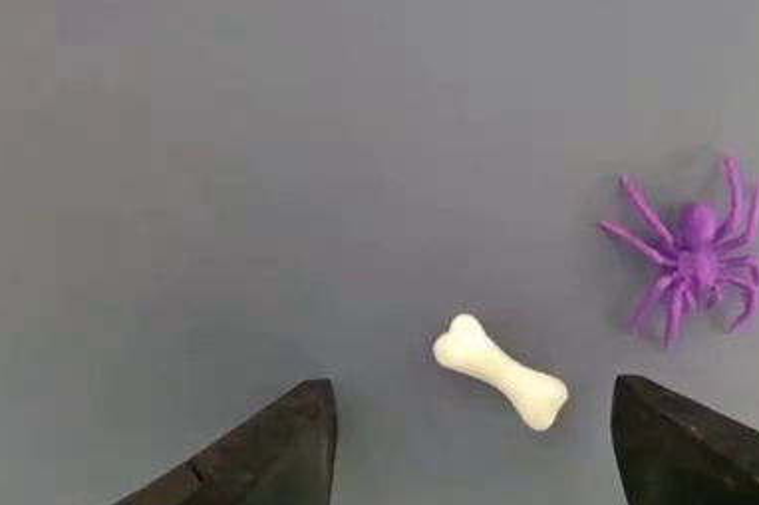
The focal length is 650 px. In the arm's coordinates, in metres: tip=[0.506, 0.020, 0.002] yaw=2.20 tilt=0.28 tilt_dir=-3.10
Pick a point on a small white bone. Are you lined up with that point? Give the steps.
Small white bone: at (469, 354)
Where the gripper would land: (462, 412)
Offset right in the picture ≈ 0.000 m
Offset up in the picture ≈ 0.010 m
Picture right, in the arm's axes = (cos(yaw), sin(yaw)) = (cos(2.20), sin(2.20)) = (-0.589, 0.808)
Picture up, in the arm's axes = (-sin(yaw), cos(yaw)) = (-0.808, -0.589)
Move = offset right × picture right + offset up × picture up = 0.000 × (-0.589, 0.808) + 0.010 × (-0.808, -0.589) = (-0.008, -0.006) m
Goal = tip + move = (0.506, 0.020) + (-0.008, -0.006) = (0.498, 0.014) m
Distance to move = √((-0.008)² + (-0.006)²) = 0.010 m
Lined up (within 0.02 m)? 0.010 < 0.02, so yes
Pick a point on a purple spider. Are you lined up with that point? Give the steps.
Purple spider: at (694, 261)
Where the gripper would land: (462, 412)
Offset right in the picture ≈ 0.040 m
Offset up in the picture ≈ 0.026 m
Picture right, in the arm's axes = (cos(yaw), sin(yaw)) = (cos(2.20), sin(2.20)) = (-0.589, 0.808)
Picture up, in the arm's axes = (-sin(yaw), cos(yaw)) = (-0.808, -0.589)
Move = offset right × picture right + offset up × picture up = 0.040 × (-0.589, 0.808) + 0.026 × (-0.808, -0.589) = (-0.045, 0.017) m
Goal = tip + move = (0.506, 0.020) + (-0.045, 0.017) = (0.461, 0.037) m
Distance to move = √((-0.045)² + 0.017²) = 0.048 m
Lined up (within 0.02 m)? 0.048 ≥ 0.02, so no
